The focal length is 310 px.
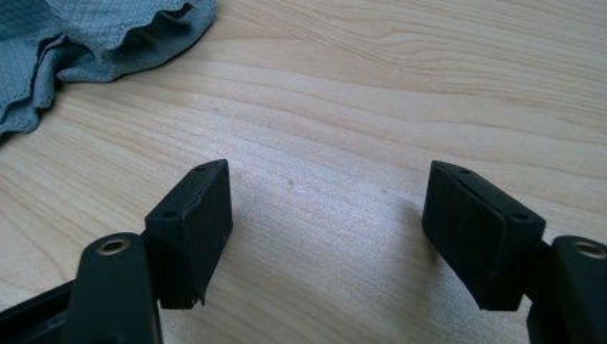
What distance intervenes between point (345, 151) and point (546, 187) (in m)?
0.073

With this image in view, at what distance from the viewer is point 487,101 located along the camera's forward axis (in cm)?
13.1

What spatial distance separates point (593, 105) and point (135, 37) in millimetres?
197

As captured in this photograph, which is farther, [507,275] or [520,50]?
[520,50]

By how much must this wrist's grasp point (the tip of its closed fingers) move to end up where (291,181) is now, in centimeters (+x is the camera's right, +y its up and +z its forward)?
(-1.3, 0.3, 0.0)

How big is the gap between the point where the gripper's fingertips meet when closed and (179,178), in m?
0.054

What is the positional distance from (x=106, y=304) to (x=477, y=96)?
0.145m

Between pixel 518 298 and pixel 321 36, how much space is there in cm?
13.1

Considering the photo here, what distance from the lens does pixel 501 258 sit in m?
0.064

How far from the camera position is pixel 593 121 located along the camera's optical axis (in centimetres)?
12.6

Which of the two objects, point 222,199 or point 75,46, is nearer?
point 222,199

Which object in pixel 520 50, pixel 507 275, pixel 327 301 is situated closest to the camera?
pixel 507 275

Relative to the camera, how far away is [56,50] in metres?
0.131

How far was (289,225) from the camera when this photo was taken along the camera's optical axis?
104mm

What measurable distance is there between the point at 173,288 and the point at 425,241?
0.251ft

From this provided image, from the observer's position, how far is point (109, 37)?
0.116 m

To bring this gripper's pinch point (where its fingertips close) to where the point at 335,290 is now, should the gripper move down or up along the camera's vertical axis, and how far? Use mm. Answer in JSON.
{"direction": "down", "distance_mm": 29}

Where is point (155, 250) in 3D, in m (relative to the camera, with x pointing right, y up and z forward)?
(-0.031, -0.016, 0.064)

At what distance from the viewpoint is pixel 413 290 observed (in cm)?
9.4

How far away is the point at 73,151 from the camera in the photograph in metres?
0.119

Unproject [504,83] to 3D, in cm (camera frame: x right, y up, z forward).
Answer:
(8.9, 3.9, 13.6)

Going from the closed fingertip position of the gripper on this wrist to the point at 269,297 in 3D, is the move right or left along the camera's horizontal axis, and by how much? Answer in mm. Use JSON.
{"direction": "left", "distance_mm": 19}

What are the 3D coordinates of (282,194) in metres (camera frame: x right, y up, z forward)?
(-0.007, -0.008, 0.110)

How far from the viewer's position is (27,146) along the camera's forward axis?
0.119 meters

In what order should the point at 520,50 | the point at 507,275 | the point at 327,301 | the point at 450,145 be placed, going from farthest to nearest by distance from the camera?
the point at 520,50
the point at 450,145
the point at 327,301
the point at 507,275

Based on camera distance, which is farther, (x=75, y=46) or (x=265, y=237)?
(x=75, y=46)

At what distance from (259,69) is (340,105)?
0.133 ft
